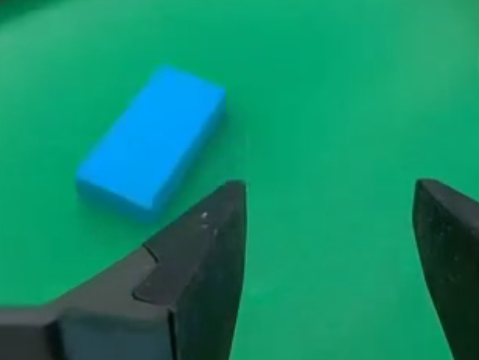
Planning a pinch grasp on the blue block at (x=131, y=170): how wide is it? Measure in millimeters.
approximately 31 mm
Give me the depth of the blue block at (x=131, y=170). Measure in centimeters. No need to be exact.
approximately 17 cm
